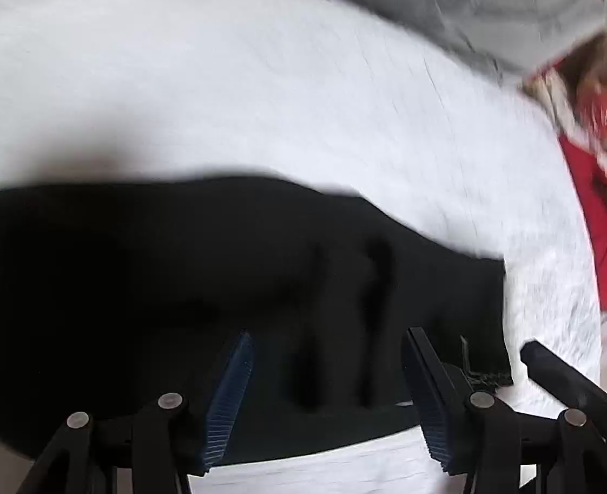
### From the camera, how far is point (x=173, y=101)?
19.4 centimeters

### Which is closer to where the photo was taken from, point (x=466, y=76) or point (x=277, y=115)?
Point (x=277, y=115)

### Checking: how far is point (x=373, y=6) from my camera right now?
34.8 centimeters

### Tell me the distance between point (x=245, y=152) and point (x=196, y=123).
3.9 centimeters

### Find the depth of point (x=196, y=123).
19.6 centimeters

